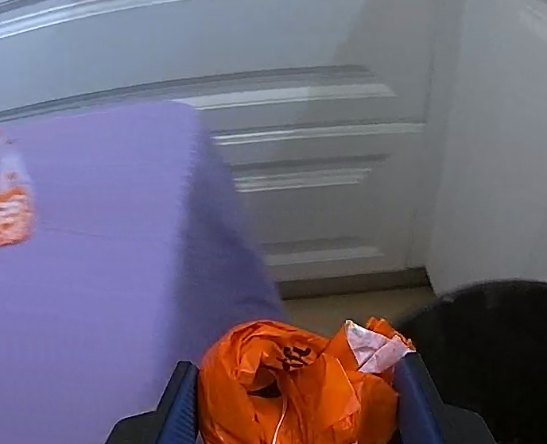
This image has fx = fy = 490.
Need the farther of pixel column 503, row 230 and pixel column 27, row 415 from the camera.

Pixel column 503, row 230.

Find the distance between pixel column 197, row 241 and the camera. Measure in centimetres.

24 centimeters.

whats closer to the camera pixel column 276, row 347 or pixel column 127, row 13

Pixel column 276, row 347.

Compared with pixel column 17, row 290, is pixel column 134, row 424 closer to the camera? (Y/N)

Y.

